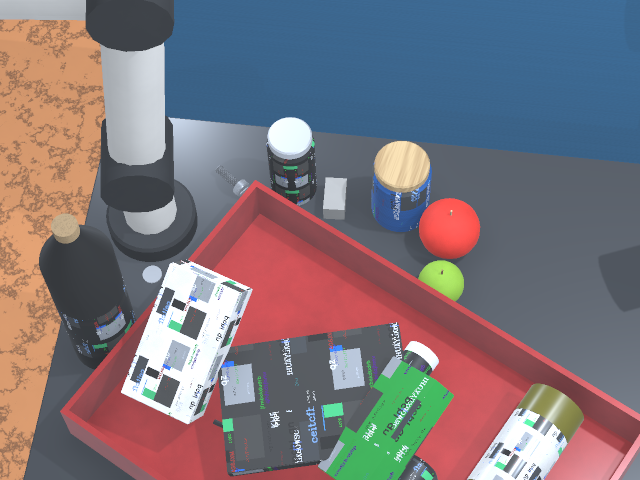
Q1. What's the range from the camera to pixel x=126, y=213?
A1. Pixel x=126, y=213 sits about 1.91 m away.

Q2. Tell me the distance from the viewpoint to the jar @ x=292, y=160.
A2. That's 1.89 m.

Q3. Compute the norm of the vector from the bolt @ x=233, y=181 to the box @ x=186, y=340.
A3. It's about 0.31 m.

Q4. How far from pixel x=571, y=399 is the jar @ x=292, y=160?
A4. About 0.47 m apart.

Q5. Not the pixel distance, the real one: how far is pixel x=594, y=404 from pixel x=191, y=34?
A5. Around 0.83 m, point to point.

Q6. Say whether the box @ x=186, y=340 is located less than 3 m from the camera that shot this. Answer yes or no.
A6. Yes.

